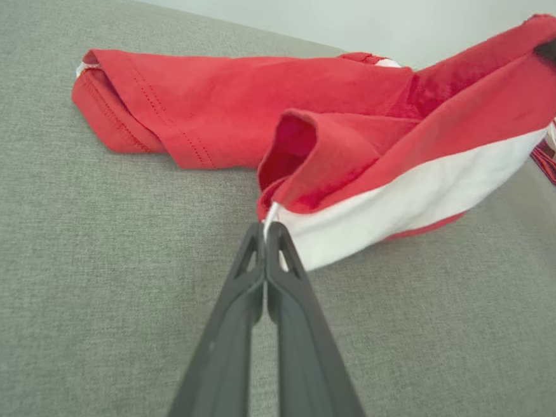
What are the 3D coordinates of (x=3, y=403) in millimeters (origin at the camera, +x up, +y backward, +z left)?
(-71, -105, 99)

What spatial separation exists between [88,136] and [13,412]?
0.132m

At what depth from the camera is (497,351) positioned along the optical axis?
19.8 centimetres

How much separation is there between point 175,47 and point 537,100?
0.908 ft

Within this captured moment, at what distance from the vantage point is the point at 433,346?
181 millimetres

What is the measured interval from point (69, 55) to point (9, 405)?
8.31 inches

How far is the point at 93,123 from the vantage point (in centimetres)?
16.5

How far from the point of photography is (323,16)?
52.8 centimetres

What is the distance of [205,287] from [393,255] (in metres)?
0.119

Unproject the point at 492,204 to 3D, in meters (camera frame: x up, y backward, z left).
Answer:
(0.004, -0.273, -0.184)

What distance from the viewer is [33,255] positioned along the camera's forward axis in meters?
0.129

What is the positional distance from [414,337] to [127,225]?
16.6cm

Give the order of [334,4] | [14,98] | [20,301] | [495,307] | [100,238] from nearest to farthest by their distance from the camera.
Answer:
1. [20,301]
2. [100,238]
3. [14,98]
4. [495,307]
5. [334,4]

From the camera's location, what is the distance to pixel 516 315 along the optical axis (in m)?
0.219

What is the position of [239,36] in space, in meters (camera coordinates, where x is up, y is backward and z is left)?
(0.177, -0.312, 0.040)

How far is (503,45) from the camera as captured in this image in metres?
0.219

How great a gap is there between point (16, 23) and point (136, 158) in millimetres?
163

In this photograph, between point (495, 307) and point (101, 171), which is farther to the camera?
point (495, 307)

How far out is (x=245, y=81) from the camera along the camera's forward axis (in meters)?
0.198

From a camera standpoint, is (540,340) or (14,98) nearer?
(14,98)

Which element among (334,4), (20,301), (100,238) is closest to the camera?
(20,301)

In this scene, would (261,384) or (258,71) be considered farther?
(258,71)

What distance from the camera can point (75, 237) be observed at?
0.456ft
